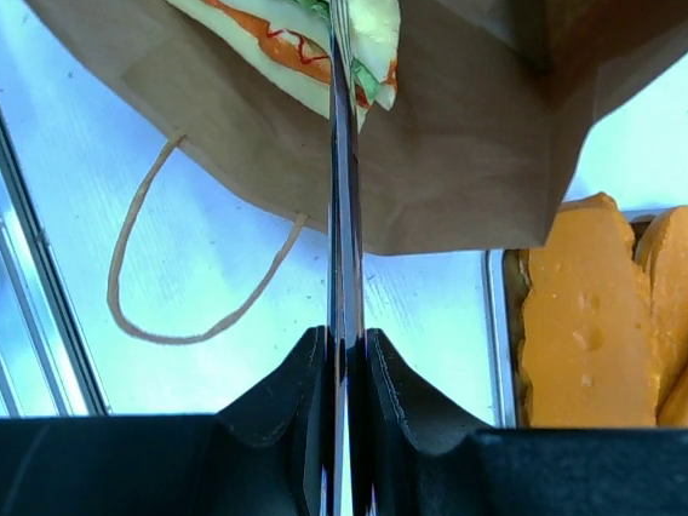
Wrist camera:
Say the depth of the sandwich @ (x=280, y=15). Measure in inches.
Approximately 7.9in.

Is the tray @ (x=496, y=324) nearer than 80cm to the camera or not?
yes

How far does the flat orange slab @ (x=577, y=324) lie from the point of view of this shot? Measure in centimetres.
Somewhere near 34.1cm.

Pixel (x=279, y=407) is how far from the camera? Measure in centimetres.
Depth: 8.4cm.

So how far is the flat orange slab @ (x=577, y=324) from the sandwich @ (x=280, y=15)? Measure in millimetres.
Around 284mm, point to point.

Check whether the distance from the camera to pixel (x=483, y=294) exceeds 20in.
no

